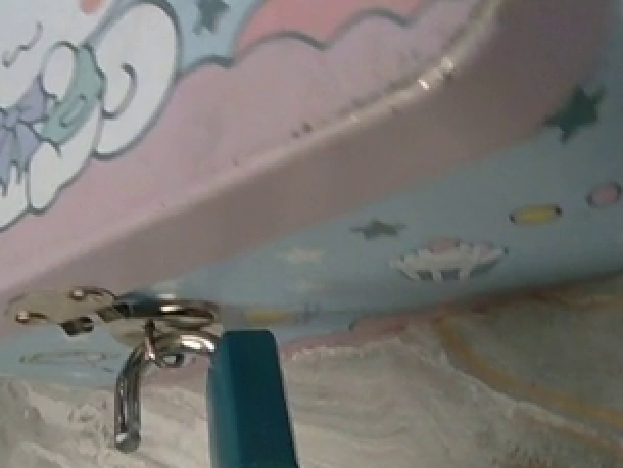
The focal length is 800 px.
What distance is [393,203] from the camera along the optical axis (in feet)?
0.314

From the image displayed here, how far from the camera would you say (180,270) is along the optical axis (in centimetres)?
11.1

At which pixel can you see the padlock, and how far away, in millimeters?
(258, 454), 95 millimeters

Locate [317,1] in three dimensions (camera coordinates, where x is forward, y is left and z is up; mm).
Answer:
(83, 0, 23)

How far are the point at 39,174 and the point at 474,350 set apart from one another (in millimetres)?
81

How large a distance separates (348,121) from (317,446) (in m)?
0.102

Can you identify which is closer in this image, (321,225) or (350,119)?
(350,119)

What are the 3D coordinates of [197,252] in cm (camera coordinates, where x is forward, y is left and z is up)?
(10.5, 1.5, -0.3)

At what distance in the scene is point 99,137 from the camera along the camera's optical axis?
106 mm

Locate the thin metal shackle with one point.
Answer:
(135, 397)

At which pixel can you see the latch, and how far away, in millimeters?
[97, 311], 125 millimeters

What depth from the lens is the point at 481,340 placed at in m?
0.145

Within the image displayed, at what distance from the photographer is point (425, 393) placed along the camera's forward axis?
149 millimetres

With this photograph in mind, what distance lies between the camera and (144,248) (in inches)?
4.05

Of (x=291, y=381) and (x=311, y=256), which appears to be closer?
(x=311, y=256)

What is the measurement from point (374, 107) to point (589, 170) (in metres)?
0.031

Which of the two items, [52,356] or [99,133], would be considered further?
[52,356]

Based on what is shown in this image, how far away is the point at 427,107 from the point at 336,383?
0.327ft

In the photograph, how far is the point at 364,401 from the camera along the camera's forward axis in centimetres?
15.9

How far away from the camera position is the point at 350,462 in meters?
0.157
